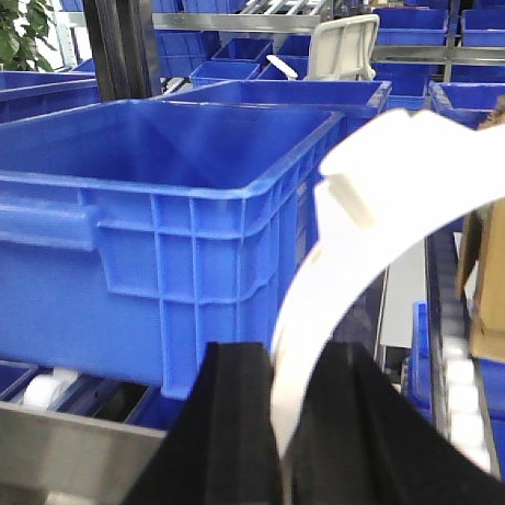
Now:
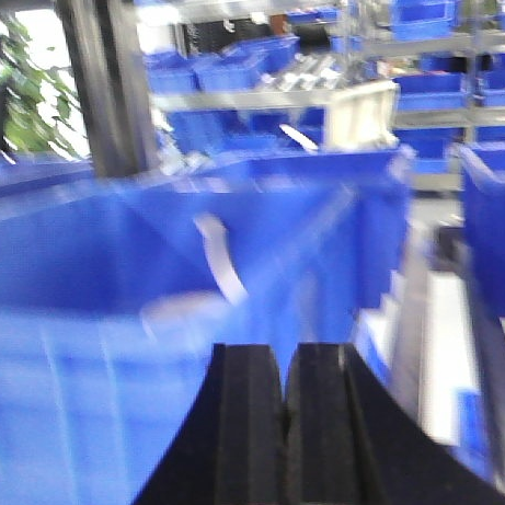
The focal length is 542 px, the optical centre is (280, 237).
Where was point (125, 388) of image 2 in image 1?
[200, 223]
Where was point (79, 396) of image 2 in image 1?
[170, 223]
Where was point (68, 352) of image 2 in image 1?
[166, 193]
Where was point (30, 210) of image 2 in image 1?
[68, 114]
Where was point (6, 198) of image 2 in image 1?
[23, 105]
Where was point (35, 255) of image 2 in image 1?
[72, 153]
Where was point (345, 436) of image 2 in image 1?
on the gripper
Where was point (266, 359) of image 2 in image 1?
on the gripper
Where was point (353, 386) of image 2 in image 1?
on the gripper
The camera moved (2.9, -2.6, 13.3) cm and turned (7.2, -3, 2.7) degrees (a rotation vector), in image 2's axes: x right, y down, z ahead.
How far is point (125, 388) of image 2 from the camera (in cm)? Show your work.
Same point in image 1: (200, 223)
Lens distortion: small
Corrected for the turn = (200, 223) rotated by (-7.2, 3, -2.7) degrees = (230, 294)
Shift in x = 230 - 125 = 105 px
Pixels from centre = 230 - 280 = -50 px
Depth = (focal length * move right - pixels from centre * move ahead) / shift = (542 * 2.9 - (-50) * 13.3) / 105 = (1571.8 - (-665)) / 105 = 2236.8 / 105 = 21.3 cm
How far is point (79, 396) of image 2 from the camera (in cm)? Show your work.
Same point in image 1: (170, 223)
Lens distortion: small
Corrected for the turn = (170, 223) rotated by (-7.2, 3, -2.7) degrees = (200, 296)
Shift in x = 200 - 79 = 121 px
Pixels from centre = 200 - 280 = -80 px
Depth = (focal length * move right - pixels from centre * move ahead) / shift = (542 * 2.9 - (-80) * 13.3) / 121 = (1571.8 - (-1064)) / 121 = 2635.8 / 121 = 21.8 cm
